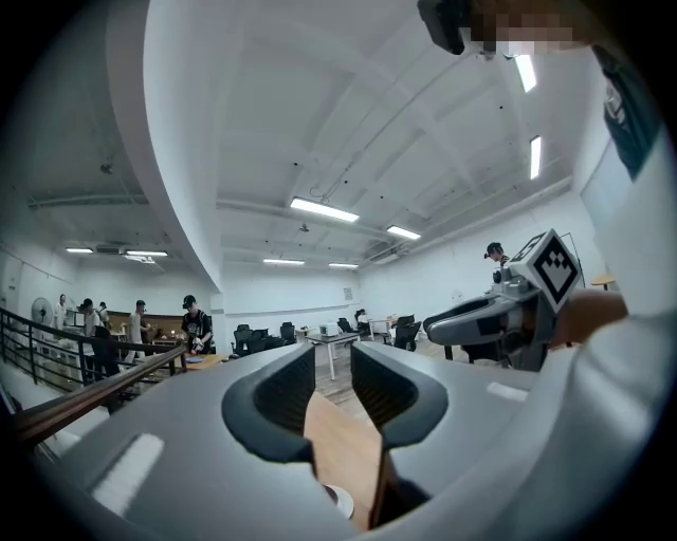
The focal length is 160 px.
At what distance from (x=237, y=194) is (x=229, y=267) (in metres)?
3.237

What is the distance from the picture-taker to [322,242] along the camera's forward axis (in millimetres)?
5359

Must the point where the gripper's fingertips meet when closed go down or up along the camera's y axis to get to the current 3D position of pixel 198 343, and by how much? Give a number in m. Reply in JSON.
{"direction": "down", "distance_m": 1.051}

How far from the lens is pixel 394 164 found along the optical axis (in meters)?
2.684

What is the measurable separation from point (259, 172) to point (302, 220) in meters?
1.478

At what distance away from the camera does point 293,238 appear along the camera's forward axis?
4774mm

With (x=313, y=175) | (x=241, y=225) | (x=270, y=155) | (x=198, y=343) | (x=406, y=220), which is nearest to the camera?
(x=198, y=343)

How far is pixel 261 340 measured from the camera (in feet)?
7.704

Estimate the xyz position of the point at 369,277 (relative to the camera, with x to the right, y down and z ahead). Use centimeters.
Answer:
(159.0, 42.3, 701.3)

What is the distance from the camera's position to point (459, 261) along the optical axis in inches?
165.50

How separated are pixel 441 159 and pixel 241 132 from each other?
3.752m

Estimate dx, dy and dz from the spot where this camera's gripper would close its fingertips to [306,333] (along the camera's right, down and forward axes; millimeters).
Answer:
(-1053, 2400, 5532)

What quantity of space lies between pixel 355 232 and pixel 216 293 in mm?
4915

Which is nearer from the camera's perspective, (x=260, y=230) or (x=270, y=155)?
(x=270, y=155)

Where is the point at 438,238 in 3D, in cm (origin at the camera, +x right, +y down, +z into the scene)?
(325.9, -93.2, 441.0)

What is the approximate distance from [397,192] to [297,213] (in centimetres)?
248.0

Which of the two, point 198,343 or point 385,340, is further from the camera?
point 385,340

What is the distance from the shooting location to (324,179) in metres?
2.883

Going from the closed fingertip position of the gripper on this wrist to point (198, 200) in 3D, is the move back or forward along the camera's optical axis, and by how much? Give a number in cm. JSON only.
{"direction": "forward", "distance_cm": 144.4}

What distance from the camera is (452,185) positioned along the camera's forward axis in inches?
132.60

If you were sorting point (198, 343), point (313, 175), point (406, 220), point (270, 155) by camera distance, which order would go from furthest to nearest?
1. point (406, 220)
2. point (313, 175)
3. point (270, 155)
4. point (198, 343)

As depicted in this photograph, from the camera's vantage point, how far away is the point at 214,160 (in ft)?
5.737

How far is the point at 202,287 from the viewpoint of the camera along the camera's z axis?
442.0 centimetres

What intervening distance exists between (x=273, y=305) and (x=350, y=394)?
436.0 centimetres

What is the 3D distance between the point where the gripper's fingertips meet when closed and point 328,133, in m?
2.898

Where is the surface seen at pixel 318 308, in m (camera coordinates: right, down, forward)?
(-0.637, 1.673, 6.476)

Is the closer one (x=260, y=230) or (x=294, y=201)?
(x=294, y=201)
